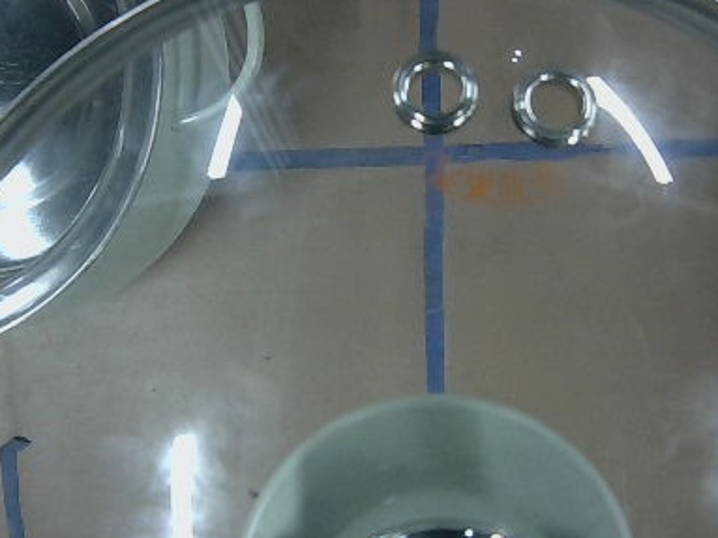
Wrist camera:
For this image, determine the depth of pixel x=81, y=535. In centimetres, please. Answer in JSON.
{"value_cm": 50.3}
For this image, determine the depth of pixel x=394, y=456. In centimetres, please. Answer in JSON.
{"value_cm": 14.6}
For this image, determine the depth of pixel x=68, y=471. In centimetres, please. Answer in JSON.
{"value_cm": 49.8}
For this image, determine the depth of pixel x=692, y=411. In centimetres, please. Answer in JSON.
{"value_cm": 47.0}
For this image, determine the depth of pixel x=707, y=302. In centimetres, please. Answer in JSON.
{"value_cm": 45.6}
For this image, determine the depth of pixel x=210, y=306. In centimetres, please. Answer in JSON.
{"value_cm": 48.0}
